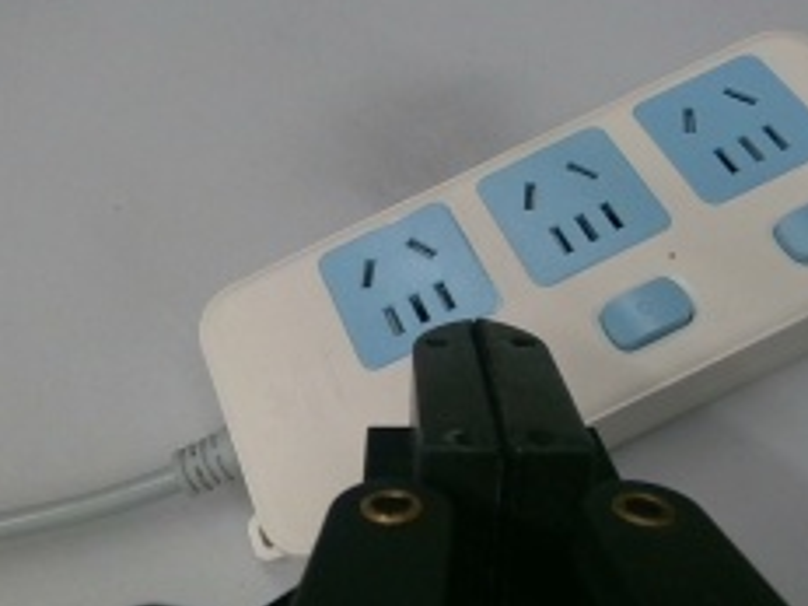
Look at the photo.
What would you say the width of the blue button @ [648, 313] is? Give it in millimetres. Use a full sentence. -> Measured across, the blue button @ [648, 313] comes to 12 millimetres.
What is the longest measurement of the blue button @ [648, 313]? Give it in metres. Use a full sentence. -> The maximum extent of the blue button @ [648, 313] is roughly 0.02 metres.
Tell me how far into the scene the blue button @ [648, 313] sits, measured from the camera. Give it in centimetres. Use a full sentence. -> From where the picture was taken, the blue button @ [648, 313] is about 16 centimetres away.
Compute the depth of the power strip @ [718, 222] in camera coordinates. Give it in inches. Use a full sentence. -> Along the camera's viewing axis, the power strip @ [718, 222] is 6 inches out.
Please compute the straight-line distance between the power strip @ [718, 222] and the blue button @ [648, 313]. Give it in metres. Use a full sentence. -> A straight line from the power strip @ [718, 222] to the blue button @ [648, 313] would be 0.03 metres long.
